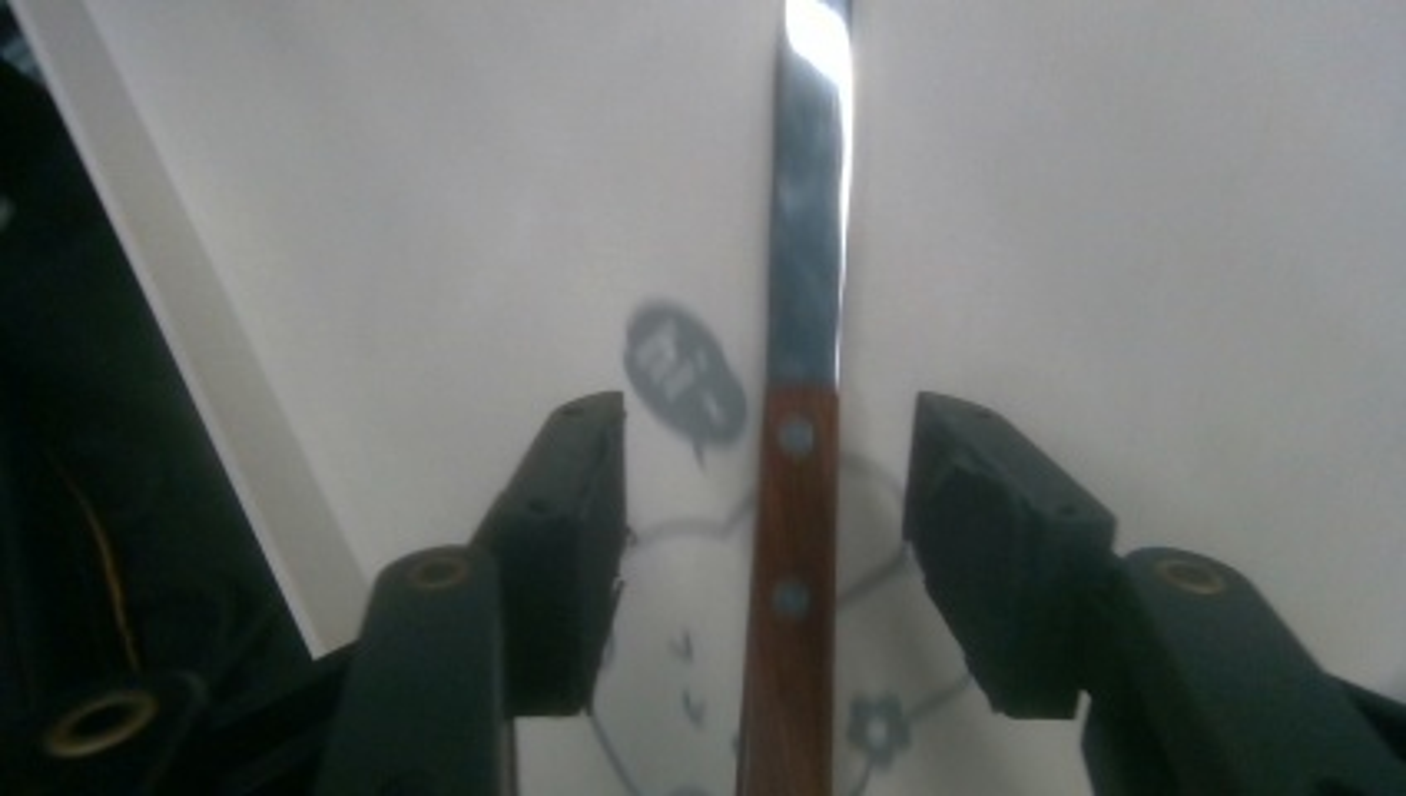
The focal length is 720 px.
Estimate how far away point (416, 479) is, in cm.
14.8
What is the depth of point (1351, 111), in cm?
13.0
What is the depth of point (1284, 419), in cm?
12.5
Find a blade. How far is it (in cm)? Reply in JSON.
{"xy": [807, 170], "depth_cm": 14.4}
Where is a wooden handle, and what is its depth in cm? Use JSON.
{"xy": [787, 691], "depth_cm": 10.9}
